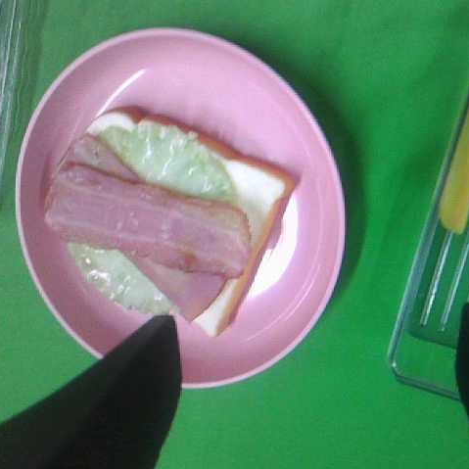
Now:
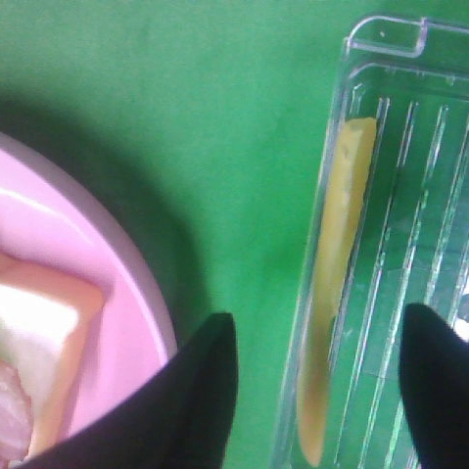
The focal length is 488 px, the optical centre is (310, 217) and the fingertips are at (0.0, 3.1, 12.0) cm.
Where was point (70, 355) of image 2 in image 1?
[270, 218]
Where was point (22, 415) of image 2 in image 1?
[244, 246]
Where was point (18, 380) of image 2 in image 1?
[246, 221]
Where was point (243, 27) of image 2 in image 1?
[415, 1]
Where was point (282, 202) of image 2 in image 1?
[424, 126]
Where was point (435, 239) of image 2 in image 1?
out of view
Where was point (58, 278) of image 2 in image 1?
[267, 167]
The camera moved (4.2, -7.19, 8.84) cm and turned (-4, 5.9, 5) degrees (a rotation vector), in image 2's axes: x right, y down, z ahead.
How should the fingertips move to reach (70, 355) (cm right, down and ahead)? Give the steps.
In image 1: (270, 218)
Lens distortion: small
Without the rotation = (270, 218) rotated by (4, -5.9, -5) degrees = (217, 189)
Shift in y = 189 - 355 = -166 px
Pixels from centre = 189 - 217 = -28 px
Depth = (focal length * move down - pixels from centre * move ahead) / shift = (488 * (-7.19) - (-28) * 8.84) / (-166) = (-3508.72 - (-247.52)) / (-166) = -3261.2 / (-166) = 19.6 cm
Right of the camera = (x - centre x) * depth / focal length = (70 - 310) * 19.6 / 488 = -9.6 cm
Down from the camera = (y - centre y) * depth / focal length = (355 - 217) * 19.6 / 488 = 5.5 cm
Offset = (right, down, depth) - fingertips = (-9.6, 5.5, 19.6) - (0.0, 3.1, 12.0) = (-9.6, 2.4, 7.6) cm
Is that point where the fingertips would close? no
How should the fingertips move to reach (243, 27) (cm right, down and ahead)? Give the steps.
In image 1: (415, 1)
Lens distortion: small
Without the rotation = (415, 1) rotated by (4, -5.9, -5) degrees = (345, -44)
Shift in x = 345 - 243 = 102 px
Pixels from centre = 345 - 310 = 35 px
Depth = (focal length * move right - pixels from centre * move ahead) / shift = (488 * 4.2 - 35 * 8.84) / 102 = (2049.6 - 309.4) / 102 = 1740.2 / 102 = 17.1 cm
Right of the camera = (x - centre x) * depth / focal length = (243 - 310) * 17.1 / 488 = -2.3 cm
Down from the camera = (y - centre y) * depth / focal length = (27 - 217) * 17.1 / 488 = -6.7 cm
Offset = (right, down, depth) - fingertips = (-2.3, -6.7, 17.1) - (0.0, 3.1, 12.0) = (-2.3, -9.8, 5.1) cm
Is that point where the fingertips would close? no
